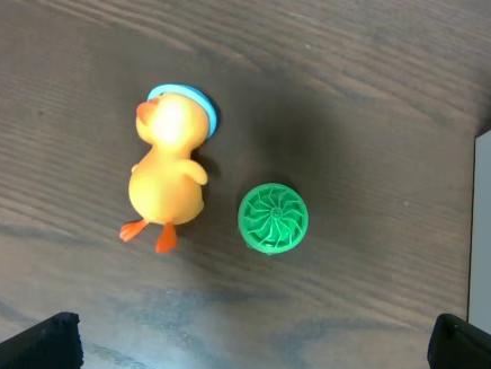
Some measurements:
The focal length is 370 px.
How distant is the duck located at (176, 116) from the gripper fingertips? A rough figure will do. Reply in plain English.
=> Distance from the claw tips to the duck located at (176, 116) is estimated at 19 centimetres.
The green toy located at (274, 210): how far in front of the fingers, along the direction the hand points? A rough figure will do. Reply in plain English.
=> To be level with the green toy located at (274, 210), the gripper must still advance 17 centimetres.
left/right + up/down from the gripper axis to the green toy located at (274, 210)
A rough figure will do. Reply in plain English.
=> To line the gripper up with the green toy located at (274, 210) in its own frame, it should move 2 centimetres right and 5 centimetres down.
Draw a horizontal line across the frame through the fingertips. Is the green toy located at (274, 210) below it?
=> No.
